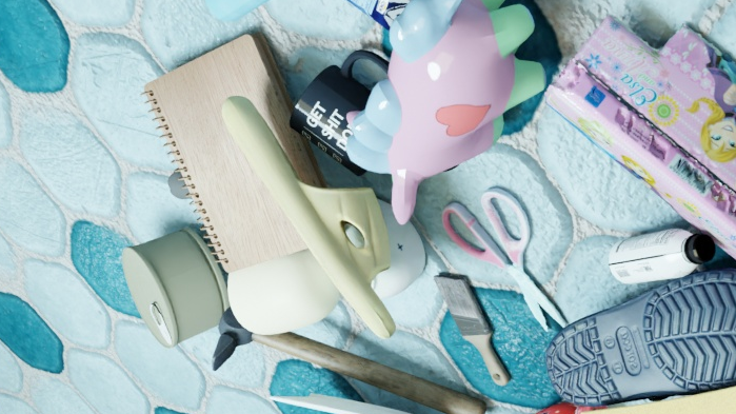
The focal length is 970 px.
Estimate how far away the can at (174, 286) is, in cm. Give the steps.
Opposite edges: (156, 238), (200, 333)
Physical span parallel to the image plane ~ 12.3 cm
Span in pixels = sqrt((200 - 156)**2 + (333 - 238)**2) = 105 px
Depth = focal length * physical span / span in pixels = 970 * 12.3 / 105 = 113.6 cm
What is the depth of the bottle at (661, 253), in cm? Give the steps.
Opposite edges: (609, 265), (715, 246)
Physical span parallel to the image plane ~ 9.1 cm
Span in pixels = sqrt((715 - 609)**2 + (265 - 246)**2) = 108 px
Depth = focal length * physical span / span in pixels = 970 * 9.1 / 108 = 81.7 cm
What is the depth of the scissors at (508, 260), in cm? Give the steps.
Opposite edges: (447, 205), (567, 323)
Physical span parallel to the image plane ~ 16.3 cm
Span in pixels = sqrt((567 - 447)**2 + (323 - 205)**2) = 168 px
Depth = focal length * physical span / span in pixels = 970 * 16.3 / 168 = 94.1 cm
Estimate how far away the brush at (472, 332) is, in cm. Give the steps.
Opposite edges: (448, 273), (502, 386)
Physical span parallel to the image plane ~ 13.4 cm
Span in pixels = sqrt((502 - 448)**2 + (386 - 273)**2) = 125 px
Depth = focal length * physical span / span in pixels = 970 * 13.4 / 125 = 104.0 cm
